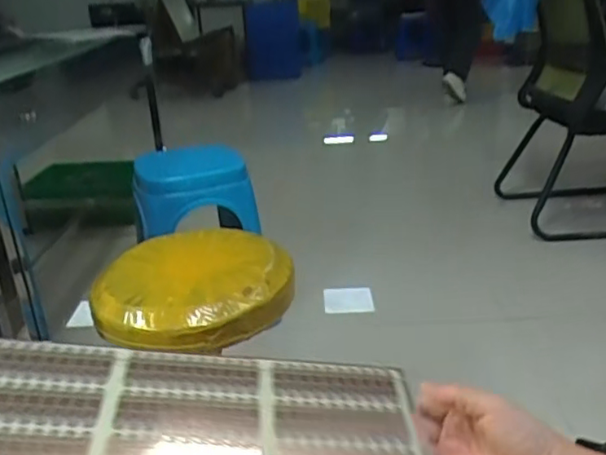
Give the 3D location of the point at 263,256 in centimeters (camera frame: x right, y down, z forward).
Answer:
(-6.4, 4.6, 96.6)

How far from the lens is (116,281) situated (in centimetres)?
91.2

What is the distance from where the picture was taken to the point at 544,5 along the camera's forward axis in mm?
2369

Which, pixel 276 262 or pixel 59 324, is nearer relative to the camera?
pixel 276 262

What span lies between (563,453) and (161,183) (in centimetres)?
115.5

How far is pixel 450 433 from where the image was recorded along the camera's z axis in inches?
17.96

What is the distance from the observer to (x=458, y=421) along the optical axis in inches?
17.88

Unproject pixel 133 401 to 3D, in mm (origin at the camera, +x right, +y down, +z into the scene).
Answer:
(-120, 123, 424)

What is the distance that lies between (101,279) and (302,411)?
59.2cm

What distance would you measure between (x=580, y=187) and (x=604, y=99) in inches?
23.49

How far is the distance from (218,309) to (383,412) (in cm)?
43.4

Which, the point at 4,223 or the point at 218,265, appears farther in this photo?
the point at 4,223

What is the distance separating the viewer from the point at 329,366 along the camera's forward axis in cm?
48.6

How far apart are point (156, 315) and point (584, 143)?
6.103 feet

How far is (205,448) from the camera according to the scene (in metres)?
0.393

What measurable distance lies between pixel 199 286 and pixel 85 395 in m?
0.472

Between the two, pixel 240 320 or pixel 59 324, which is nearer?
pixel 240 320

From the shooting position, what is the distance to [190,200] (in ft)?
4.755

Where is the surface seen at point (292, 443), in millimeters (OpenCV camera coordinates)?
(-7, 148, 410)

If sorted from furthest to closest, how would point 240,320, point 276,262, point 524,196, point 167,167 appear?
point 524,196, point 167,167, point 276,262, point 240,320

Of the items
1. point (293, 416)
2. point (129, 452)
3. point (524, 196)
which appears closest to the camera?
point (129, 452)

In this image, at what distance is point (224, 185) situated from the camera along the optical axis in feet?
4.741

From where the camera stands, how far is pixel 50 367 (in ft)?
1.437
